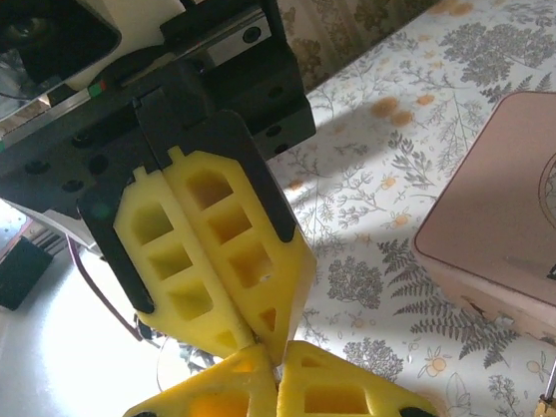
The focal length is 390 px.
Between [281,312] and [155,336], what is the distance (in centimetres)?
45.6

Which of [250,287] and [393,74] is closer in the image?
[250,287]

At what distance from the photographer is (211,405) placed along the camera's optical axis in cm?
7.0

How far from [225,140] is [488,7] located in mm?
613

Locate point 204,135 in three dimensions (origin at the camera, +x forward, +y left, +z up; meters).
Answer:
(0.104, 0.020, 0.020)

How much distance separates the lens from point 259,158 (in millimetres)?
104

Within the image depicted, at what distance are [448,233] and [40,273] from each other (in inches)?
30.27

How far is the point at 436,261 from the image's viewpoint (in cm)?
28.9

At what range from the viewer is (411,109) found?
0.516 meters

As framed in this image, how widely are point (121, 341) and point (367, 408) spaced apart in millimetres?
550

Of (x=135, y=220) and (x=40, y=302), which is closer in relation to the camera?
(x=135, y=220)

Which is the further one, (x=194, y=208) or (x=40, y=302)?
(x=40, y=302)

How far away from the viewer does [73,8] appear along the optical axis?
0.082 m

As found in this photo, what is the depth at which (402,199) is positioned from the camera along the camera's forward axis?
44.1 centimetres

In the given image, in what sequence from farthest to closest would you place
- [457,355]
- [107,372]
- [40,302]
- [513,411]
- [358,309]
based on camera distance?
[40,302]
[107,372]
[358,309]
[457,355]
[513,411]

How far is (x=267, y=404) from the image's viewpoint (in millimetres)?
64

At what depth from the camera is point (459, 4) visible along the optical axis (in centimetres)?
59.6

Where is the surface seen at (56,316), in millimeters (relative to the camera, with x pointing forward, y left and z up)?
(655, 382, -186)

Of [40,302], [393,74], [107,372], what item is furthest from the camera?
[40,302]

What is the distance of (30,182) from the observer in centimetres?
11.5

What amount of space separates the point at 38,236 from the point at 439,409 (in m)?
0.878

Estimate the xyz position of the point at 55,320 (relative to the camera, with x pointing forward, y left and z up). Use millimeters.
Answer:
(651, 381, -192)

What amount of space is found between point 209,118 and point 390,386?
0.251ft
